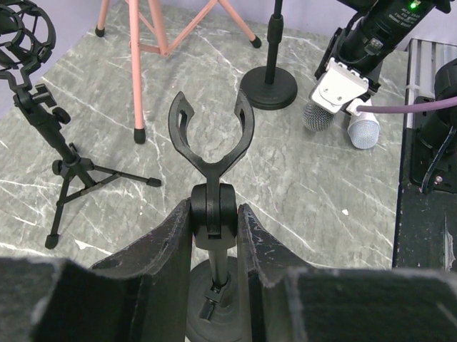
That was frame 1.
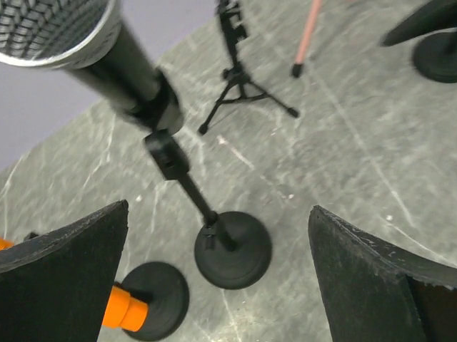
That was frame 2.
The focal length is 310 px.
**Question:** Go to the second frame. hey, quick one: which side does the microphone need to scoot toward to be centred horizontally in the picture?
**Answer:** right

